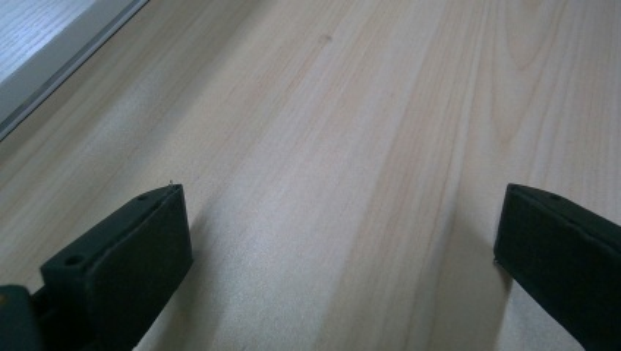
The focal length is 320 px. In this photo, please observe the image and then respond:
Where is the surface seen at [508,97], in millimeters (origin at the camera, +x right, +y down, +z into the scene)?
(87, -35, 139)

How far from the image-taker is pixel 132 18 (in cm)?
15.6

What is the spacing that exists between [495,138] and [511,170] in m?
0.01

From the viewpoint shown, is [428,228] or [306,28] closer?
[428,228]

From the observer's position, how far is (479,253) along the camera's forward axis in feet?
0.32

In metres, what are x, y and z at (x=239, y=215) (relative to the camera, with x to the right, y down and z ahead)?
(-0.025, 0.014, 0.113)

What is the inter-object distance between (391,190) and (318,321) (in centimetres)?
5.2

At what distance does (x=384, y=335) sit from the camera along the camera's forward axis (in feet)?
0.32

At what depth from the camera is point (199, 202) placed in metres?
0.11

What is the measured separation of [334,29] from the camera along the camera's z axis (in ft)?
0.50

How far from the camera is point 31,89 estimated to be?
5.24 inches

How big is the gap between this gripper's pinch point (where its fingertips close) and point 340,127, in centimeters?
3.1

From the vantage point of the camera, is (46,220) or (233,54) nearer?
(46,220)

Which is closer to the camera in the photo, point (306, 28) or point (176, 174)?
point (176, 174)

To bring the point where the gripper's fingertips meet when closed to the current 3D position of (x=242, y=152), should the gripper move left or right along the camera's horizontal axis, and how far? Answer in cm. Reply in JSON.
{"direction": "left", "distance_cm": 3.6}

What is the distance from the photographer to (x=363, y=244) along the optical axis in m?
0.11

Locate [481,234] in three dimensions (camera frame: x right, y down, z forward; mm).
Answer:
(54, 19, 101)

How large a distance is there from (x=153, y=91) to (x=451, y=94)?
5.08 inches

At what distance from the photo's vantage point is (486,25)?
6.10 inches

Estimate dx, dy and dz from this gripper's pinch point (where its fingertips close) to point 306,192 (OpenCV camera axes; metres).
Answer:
(-0.011, -0.001, 0.003)

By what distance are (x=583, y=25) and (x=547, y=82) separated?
4.3cm

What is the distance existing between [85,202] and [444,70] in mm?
151

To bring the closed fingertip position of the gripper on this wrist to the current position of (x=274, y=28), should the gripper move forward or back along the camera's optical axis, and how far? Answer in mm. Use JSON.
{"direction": "forward", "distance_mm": 40}

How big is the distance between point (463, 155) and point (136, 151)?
0.13m

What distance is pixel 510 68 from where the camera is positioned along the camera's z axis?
0.478 feet
